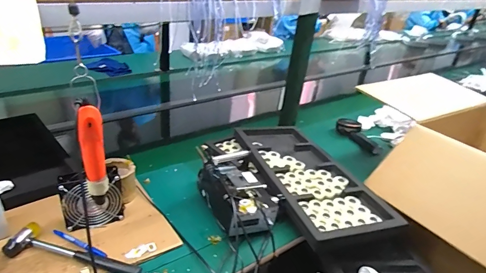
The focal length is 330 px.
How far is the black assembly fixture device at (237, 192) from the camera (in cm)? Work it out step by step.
Opposite edges: (201, 148), (256, 234)
Real size: about 23.3 cm
Size in the image = sqrt((256 - 201)^2 + (234 - 148)^2) = 102 px
Distance = focal length * real size / size in the image = 330 * 23.3 / 102 = 75.4 cm
